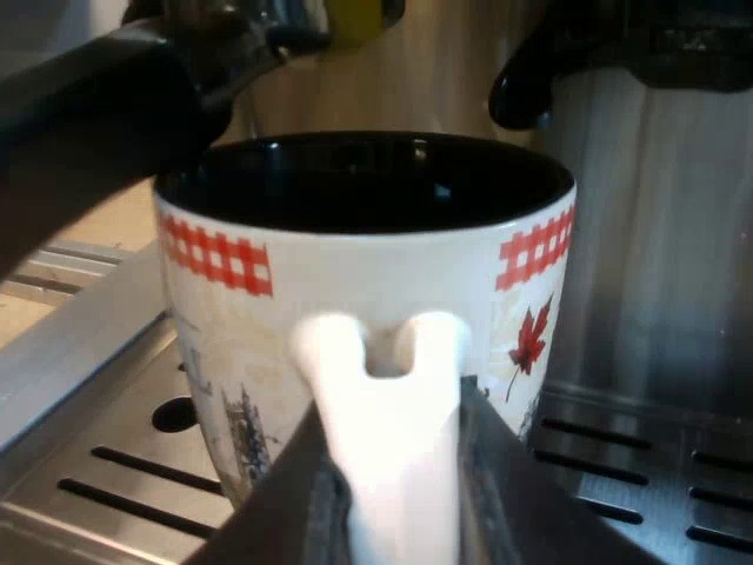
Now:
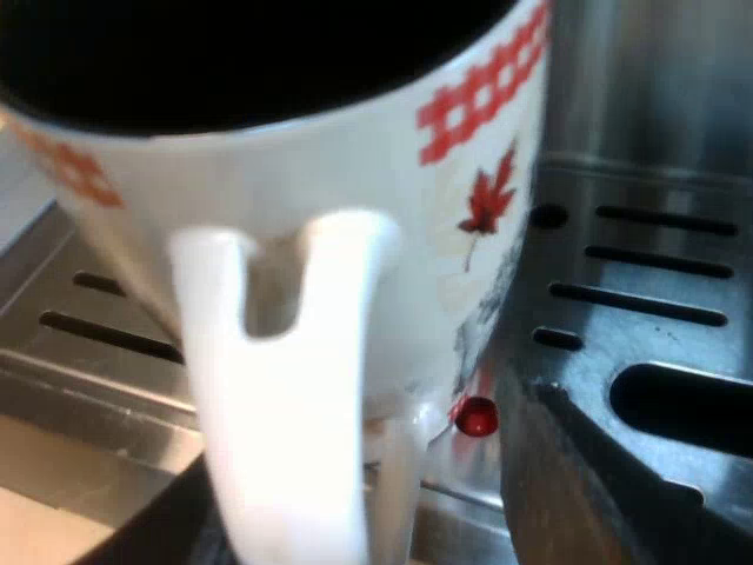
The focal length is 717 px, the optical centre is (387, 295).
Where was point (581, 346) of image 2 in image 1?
hidden
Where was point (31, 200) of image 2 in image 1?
[57, 382]
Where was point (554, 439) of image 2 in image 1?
out of view
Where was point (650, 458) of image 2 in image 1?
out of view
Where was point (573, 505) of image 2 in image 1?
out of view
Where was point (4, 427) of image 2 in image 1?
out of view
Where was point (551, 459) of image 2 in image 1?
out of view
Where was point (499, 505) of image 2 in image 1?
out of view
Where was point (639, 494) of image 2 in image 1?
out of view
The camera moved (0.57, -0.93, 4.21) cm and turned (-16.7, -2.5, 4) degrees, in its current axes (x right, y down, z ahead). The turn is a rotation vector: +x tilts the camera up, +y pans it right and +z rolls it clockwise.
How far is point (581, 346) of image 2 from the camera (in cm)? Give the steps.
Match in image 1: hidden, so can't triangulate
Depth by eye ≈ 18.4 cm
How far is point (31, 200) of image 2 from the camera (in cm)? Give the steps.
Match in image 1: (57, 382)
Lens distortion: small
Corrected for the turn = (57, 382) rotated by (16.7, 2.5, -4) degrees = (93, 193)
Parallax in x = 93 − 31 = 62 px
Pixels from centre = 93 − 387 = -294 px
Depth = (focal length × move right − pixels from centre × move ahead) / parallax = (717 × 0.57 − (-294) × 4.21) / 62 = (408.69 − (-1237.74)) / 62 = 1646.43 / 62 = 26.6 cm
